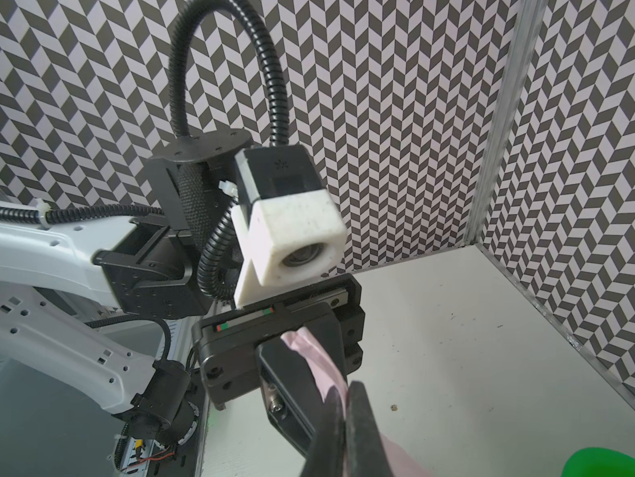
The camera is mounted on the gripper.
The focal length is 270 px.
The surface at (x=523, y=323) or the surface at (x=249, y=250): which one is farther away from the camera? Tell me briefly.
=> It would be the surface at (x=523, y=323).
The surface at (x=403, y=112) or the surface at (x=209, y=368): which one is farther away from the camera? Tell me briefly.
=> It would be the surface at (x=403, y=112).
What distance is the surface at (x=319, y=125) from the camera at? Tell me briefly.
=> Estimated at 0.549m.
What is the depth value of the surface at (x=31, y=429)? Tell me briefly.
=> Roughly 0.513m.
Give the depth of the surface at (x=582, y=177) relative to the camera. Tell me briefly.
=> The surface at (x=582, y=177) sits about 0.450m away.
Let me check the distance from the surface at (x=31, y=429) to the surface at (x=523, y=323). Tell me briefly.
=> They're about 0.969m apart.
